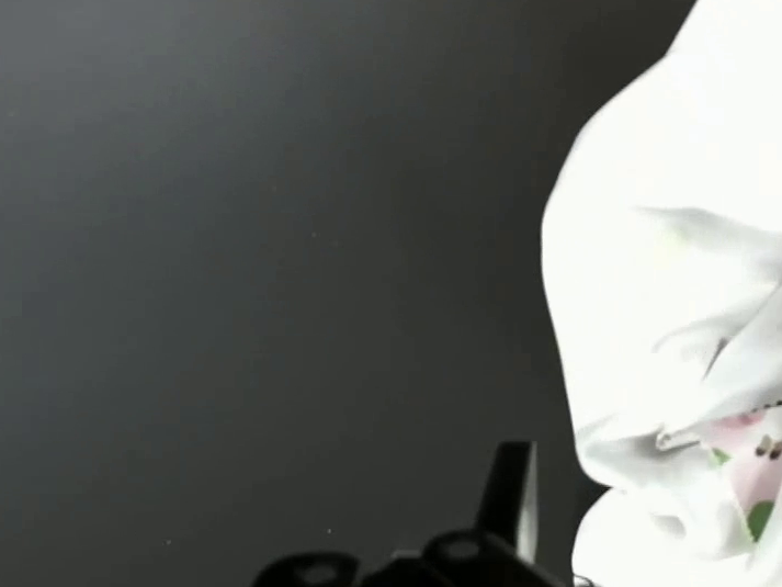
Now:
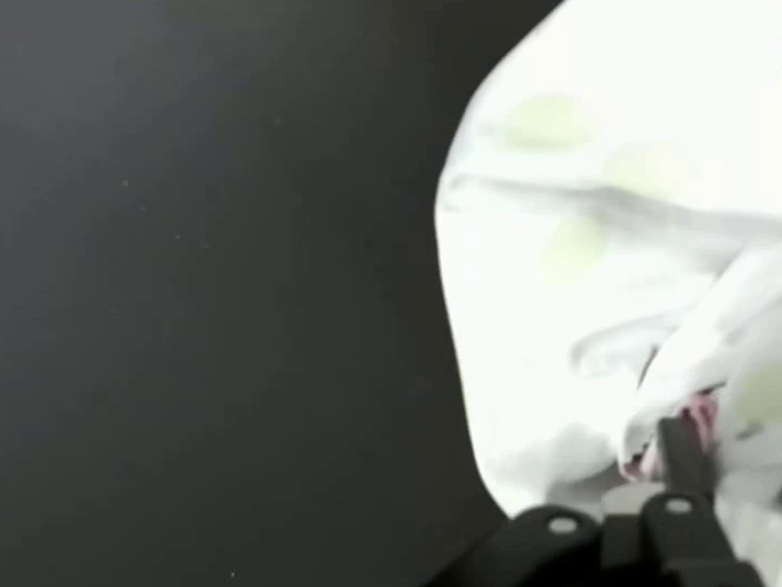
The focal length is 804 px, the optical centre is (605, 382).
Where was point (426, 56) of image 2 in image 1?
[542, 89]
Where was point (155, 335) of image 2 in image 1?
[283, 317]
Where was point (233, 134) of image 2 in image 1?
[369, 149]
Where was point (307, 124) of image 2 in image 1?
[434, 143]
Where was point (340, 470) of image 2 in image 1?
[434, 440]
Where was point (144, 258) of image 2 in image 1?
[281, 251]
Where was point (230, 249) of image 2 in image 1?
[357, 246]
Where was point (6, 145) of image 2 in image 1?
[172, 151]
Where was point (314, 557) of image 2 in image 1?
[403, 517]
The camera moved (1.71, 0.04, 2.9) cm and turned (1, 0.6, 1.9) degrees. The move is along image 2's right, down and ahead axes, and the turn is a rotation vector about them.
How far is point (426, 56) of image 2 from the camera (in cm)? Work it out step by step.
Same point in image 1: (542, 89)
Lens distortion: small
Corrected for the turn = (542, 89) rotated by (-1, -0.6, -1.9) degrees = (525, 107)
Disparity in x = 525 - 426 = 99 px
Pixels from centre = 525 - 605 = -80 px
Depth = (focal length * move right - pixels from centre * move ahead) / disparity = (804 * 1.71 - (-80) * 2.9) / 99 = (1374.84 - (-232)) / 99 = 1606.84 / 99 = 16.2 cm
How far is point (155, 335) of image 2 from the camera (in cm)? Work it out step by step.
Same point in image 1: (283, 317)
Lens distortion: small
Corrected for the turn = (283, 317) rotated by (-1, -0.6, -1.9) degrees = (272, 342)
Disparity in x = 272 - 155 = 117 px
Pixels from centre = 272 - 605 = -333 px
Depth = (focal length * move right - pixels from centre * move ahead) / disparity = (804 * 1.71 - (-333) * 2.9) / 117 = (1374.84 - (-965.7)) / 117 = 2340.54 / 117 = 20.0 cm
